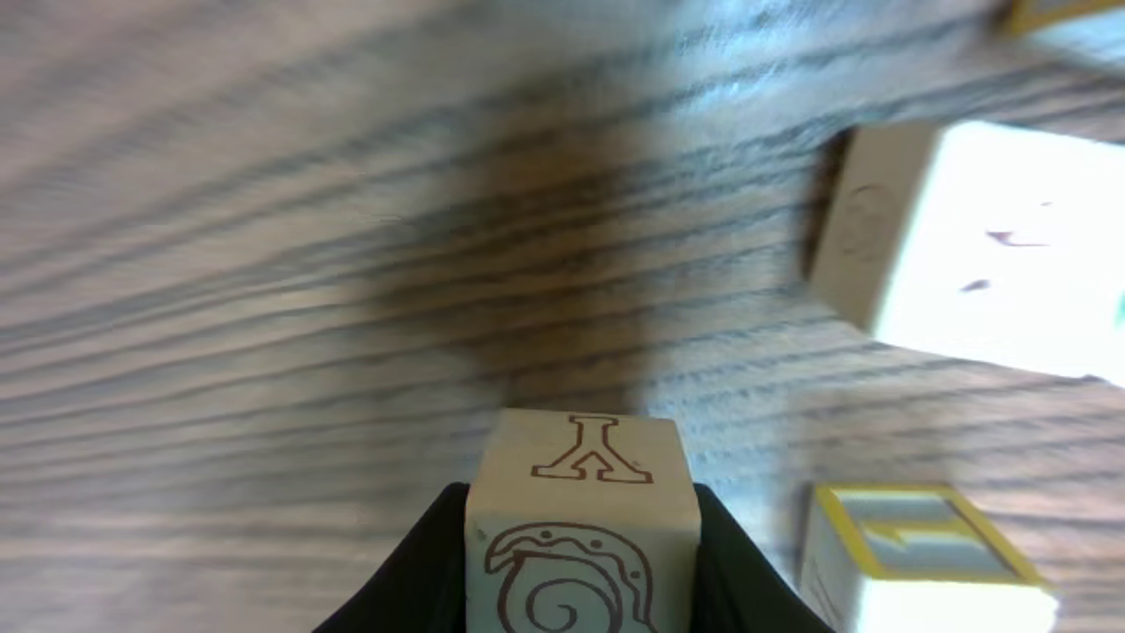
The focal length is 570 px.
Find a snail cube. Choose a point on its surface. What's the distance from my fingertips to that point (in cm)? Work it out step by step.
Where the fingertips would meet: at (558, 520), depth ≈ 9.5 cm
Snail cube: at (584, 507), depth ≈ 7.3 cm
Forward = object depth - fingertip depth = 7.3 - 9.5 = -2.2 cm
Right of the fingertips ≈ 0.4 cm
Down from the fingertips ≈ -1.0 cm
Straight-line distance = √(forward² + right² + down²) = √((-2.2)² + 0.4² + (-1.0)²) = 2.4 cm
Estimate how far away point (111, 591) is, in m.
0.147
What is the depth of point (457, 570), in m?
0.075
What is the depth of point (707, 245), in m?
0.108
